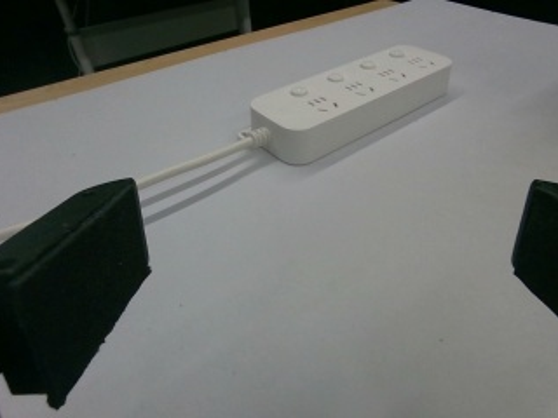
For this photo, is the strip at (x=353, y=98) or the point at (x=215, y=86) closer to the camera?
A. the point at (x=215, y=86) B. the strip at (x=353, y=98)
B.
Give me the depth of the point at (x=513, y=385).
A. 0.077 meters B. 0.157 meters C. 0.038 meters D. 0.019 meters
B.
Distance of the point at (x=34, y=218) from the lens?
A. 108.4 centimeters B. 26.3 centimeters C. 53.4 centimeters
B.
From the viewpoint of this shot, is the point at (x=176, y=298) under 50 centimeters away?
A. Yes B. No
A.
